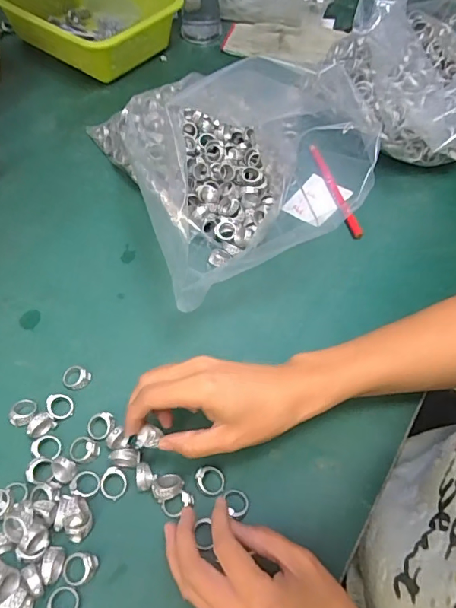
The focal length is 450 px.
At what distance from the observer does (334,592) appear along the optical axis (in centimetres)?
28.5

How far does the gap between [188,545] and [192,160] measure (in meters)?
0.390

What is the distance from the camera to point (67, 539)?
327 mm

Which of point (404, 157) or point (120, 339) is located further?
point (404, 157)

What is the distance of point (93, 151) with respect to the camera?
1.932ft

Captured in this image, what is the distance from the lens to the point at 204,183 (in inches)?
19.82

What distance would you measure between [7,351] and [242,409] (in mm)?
246

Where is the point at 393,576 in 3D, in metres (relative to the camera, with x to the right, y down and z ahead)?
(0.098, 0.162, 0.277)

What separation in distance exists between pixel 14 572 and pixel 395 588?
0.244 meters

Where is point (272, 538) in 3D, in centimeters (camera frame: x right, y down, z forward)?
(2.9, 15.6, 30.5)

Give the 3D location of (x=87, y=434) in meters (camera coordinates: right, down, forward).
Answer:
(-0.118, 0.108, 0.371)

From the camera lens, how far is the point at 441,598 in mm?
220

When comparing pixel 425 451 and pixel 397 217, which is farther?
pixel 397 217

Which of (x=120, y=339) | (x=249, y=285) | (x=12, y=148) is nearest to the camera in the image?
(x=120, y=339)

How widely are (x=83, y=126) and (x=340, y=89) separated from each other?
14.68 inches

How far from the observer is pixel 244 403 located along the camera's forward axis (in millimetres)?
308

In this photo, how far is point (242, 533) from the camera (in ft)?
1.010

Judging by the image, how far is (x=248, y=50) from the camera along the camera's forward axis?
0.717m

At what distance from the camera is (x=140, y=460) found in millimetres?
357

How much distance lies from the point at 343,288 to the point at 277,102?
0.248 m

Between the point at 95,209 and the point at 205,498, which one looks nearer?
the point at 205,498

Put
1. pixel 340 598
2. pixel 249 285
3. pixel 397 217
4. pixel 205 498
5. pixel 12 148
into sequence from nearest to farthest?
pixel 340 598, pixel 205 498, pixel 249 285, pixel 397 217, pixel 12 148

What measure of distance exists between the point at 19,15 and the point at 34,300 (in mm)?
485
